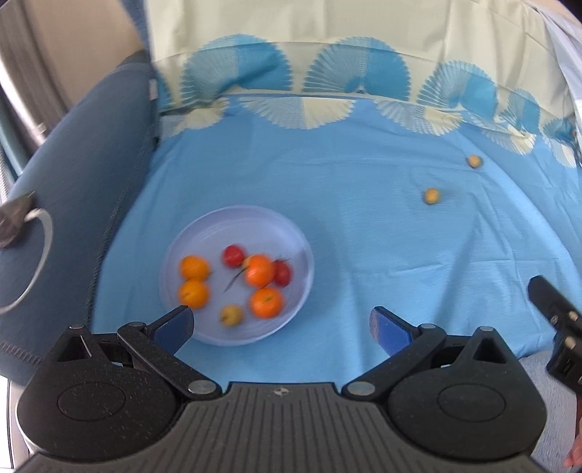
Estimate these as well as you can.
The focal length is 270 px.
* **the blue sheet @ (x=346, y=254) z distance from camera (m):** 0.361
* **the surface at (x=260, y=55) or the surface at (x=361, y=230) farther away:** surface at (x=260, y=55)
* **camera-to-surface at (x=211, y=71) distance (m):** 0.488
